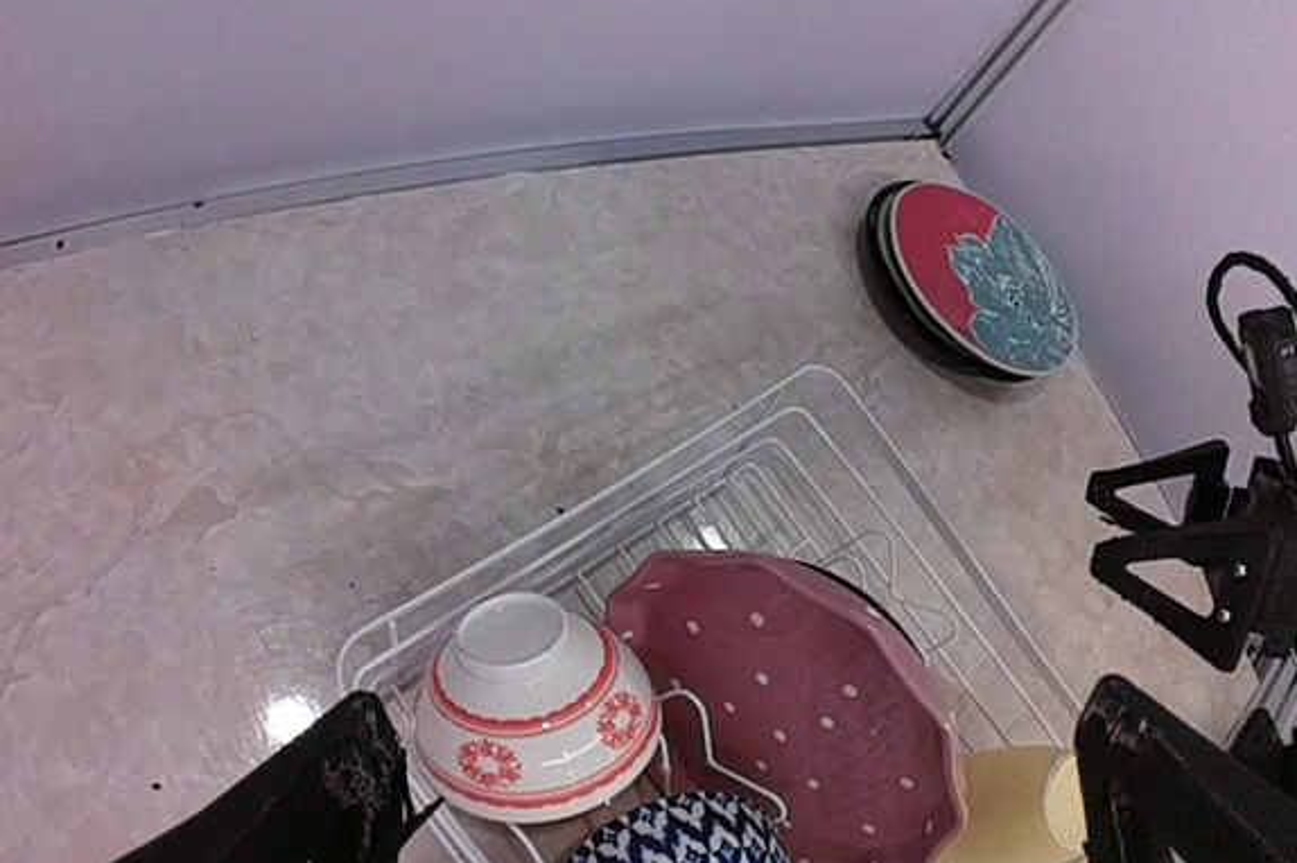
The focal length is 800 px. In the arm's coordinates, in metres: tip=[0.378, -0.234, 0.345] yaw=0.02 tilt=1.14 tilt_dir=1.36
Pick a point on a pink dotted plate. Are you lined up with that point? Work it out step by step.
Pink dotted plate: pixel (821, 696)
Going straight down, the gripper lands at: (475, 800)
Error right in the image ≈ 0.124 m
Error up in the image ≈ 0.045 m
Image right, in the arm's axes = (cos(yaw), sin(yaw)) = (cos(0.02), sin(0.02)) = (1.000, 0.020)
Image up, in the arm's axes = (-sin(yaw), cos(yaw)) = (-0.020, 1.000)
Move = error right × image right + error up × image up = 0.124 × (1.000, 0.020) + 0.045 × (-0.020, 1.000) = (0.123, 0.047) m
Target = tip + move = (0.378, -0.234) + (0.123, 0.047) = (0.501, -0.187) m
Length of the move = √(0.123² + 0.047²) = 0.132 m
Lined up (within 0.02 m)? 0.132 ≥ 0.02, so no
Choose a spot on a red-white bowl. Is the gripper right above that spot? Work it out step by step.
Red-white bowl: pixel (538, 719)
Going straight down, the gripper lands at: (475, 800)
Error right in the image ≈ 0.019 m
Error up in the image ≈ 0.034 m
Image right, in the arm's axes = (cos(yaw), sin(yaw)) = (cos(0.02), sin(0.02)) = (1.000, 0.020)
Image up, in the arm's axes = (-sin(yaw), cos(yaw)) = (-0.020, 1.000)
Move = error right × image right + error up × image up = 0.019 × (1.000, 0.020) + 0.034 × (-0.020, 1.000) = (0.018, 0.034) m
Target = tip + move = (0.378, -0.234) + (0.018, 0.034) = (0.396, -0.200) m
Length of the move = √(0.018² + 0.034²) = 0.038 m
Lined up (within 0.02 m)? 0.038 ≥ 0.02, so no
